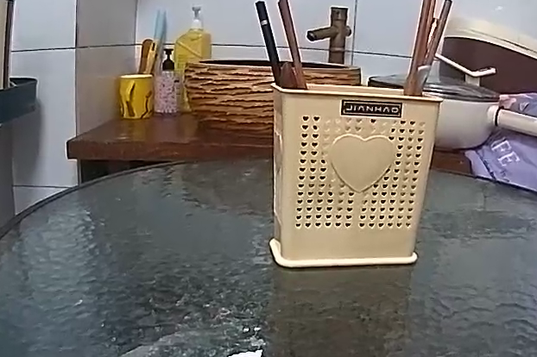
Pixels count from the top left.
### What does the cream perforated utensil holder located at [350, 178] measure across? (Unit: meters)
0.14 meters

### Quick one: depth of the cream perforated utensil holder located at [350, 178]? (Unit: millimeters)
It's roughly 449 millimeters from the lens.

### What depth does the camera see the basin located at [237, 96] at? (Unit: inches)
The basin located at [237, 96] sits about 39 inches away.

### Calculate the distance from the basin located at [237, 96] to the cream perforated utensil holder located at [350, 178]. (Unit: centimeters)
That's roughly 60 centimeters.

